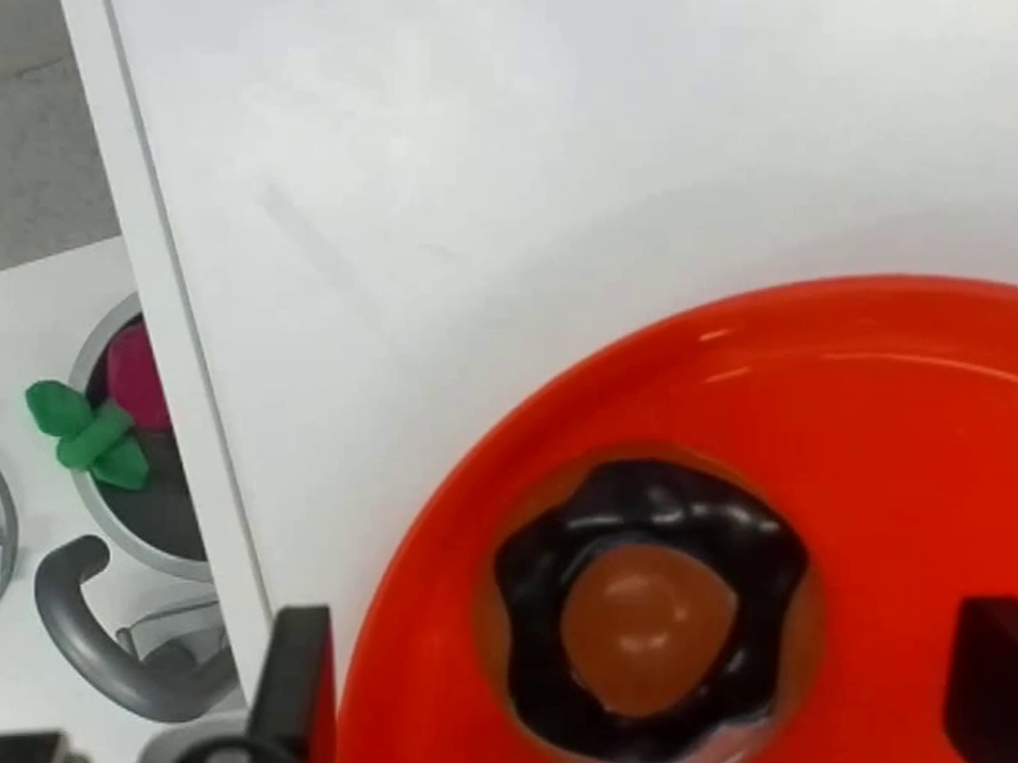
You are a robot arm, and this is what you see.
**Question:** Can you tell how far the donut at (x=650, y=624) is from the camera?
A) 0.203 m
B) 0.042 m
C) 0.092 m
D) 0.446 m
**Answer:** A

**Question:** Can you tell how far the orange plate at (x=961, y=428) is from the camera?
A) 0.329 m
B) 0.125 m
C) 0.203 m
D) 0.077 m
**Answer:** C

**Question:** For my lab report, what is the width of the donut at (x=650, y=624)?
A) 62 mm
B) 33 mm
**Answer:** A

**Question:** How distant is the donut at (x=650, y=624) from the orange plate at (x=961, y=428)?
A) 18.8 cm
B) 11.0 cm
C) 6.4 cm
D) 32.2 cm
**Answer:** C

